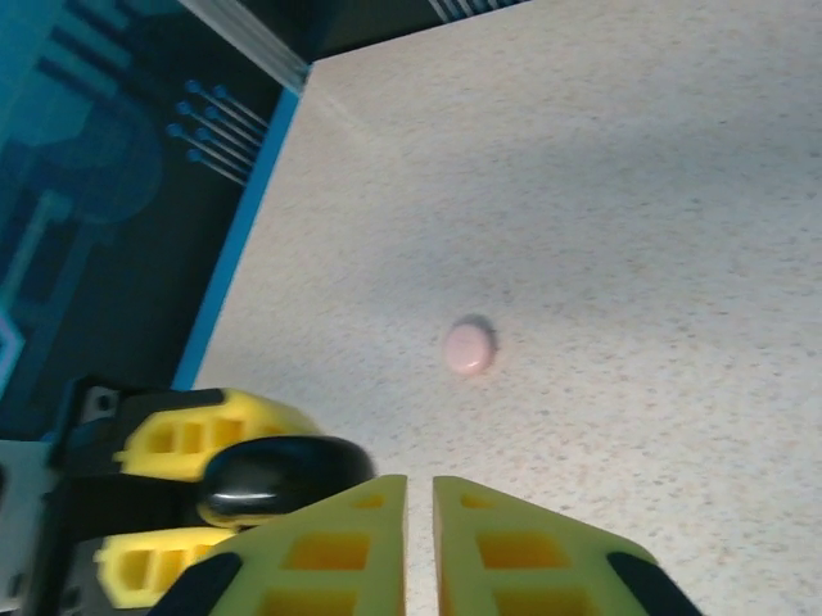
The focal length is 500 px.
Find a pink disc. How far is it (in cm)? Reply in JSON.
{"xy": [469, 343], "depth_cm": 45.6}
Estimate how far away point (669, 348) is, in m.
0.375
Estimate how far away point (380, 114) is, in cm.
66.7
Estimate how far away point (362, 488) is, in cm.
8.4
